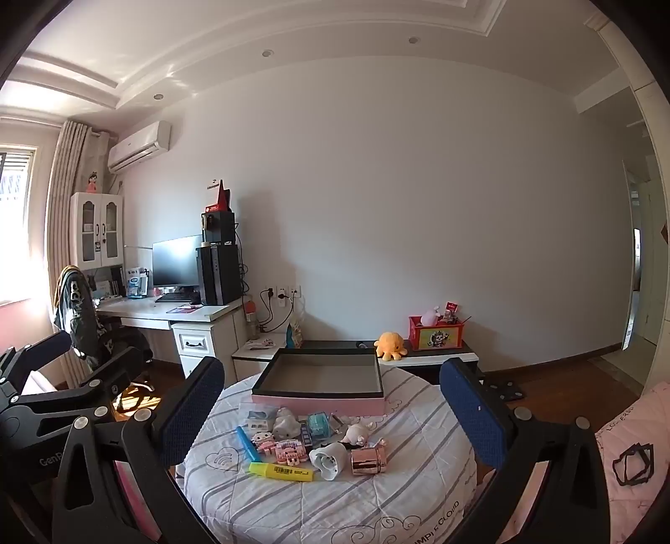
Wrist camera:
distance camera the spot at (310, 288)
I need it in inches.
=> 68.0 in
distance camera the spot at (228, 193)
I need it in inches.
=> 61.1 in
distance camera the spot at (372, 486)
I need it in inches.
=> 11.6 in
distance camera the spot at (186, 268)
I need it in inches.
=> 65.4 in
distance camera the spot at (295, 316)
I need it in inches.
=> 66.5 in
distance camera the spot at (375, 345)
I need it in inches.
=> 59.6 in
